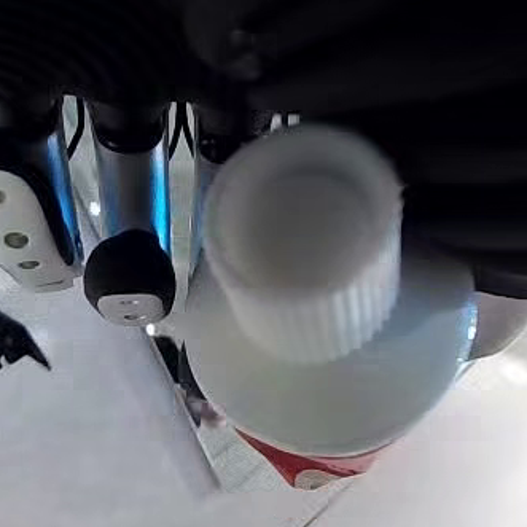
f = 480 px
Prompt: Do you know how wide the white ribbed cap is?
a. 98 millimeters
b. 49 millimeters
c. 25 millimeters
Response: c

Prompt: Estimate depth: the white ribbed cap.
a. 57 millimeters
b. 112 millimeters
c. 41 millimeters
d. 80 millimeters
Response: a

